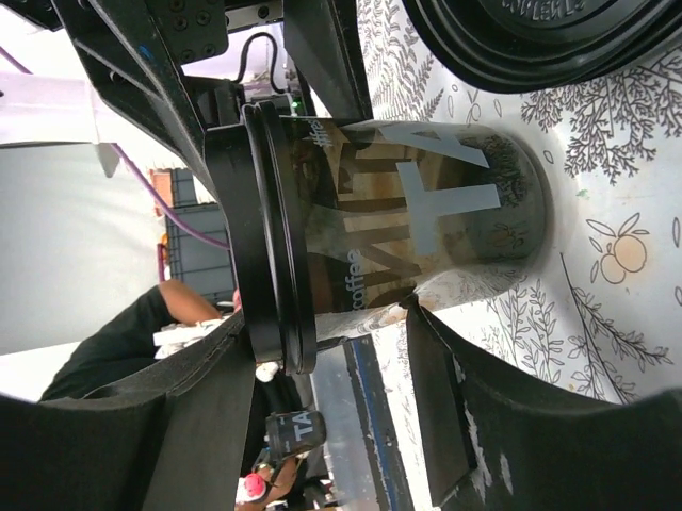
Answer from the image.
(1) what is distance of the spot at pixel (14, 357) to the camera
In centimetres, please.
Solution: 242.9 cm
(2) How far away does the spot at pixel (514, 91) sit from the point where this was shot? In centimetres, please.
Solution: 9.8 cm
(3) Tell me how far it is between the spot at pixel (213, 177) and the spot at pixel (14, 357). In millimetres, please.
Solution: 3052 mm
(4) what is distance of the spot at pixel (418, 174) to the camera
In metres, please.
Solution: 0.120 m
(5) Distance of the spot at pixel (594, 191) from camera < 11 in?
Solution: Yes
